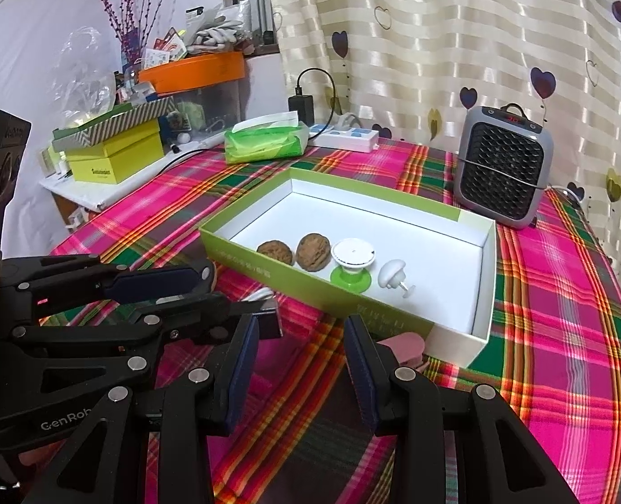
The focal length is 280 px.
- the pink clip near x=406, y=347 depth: 14.9 cm.
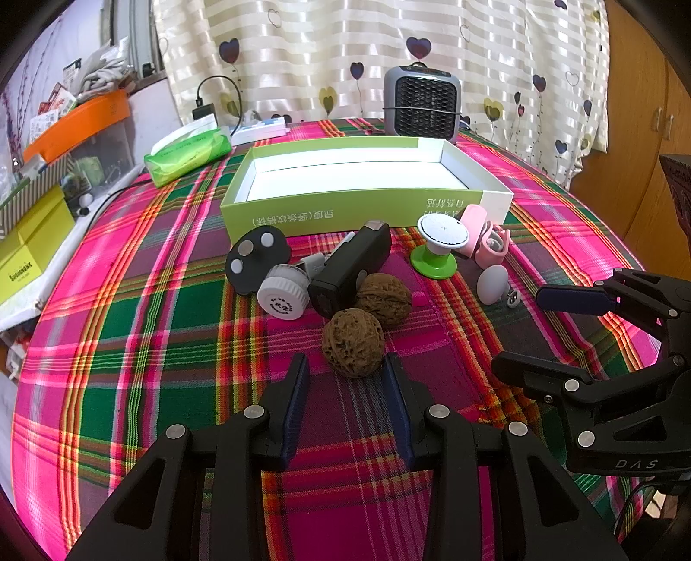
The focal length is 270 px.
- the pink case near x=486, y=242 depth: 17.1 cm.
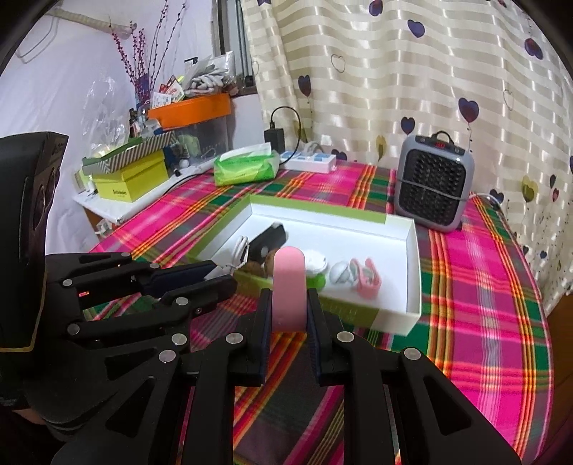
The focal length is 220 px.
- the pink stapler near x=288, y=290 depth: 11.1 cm.
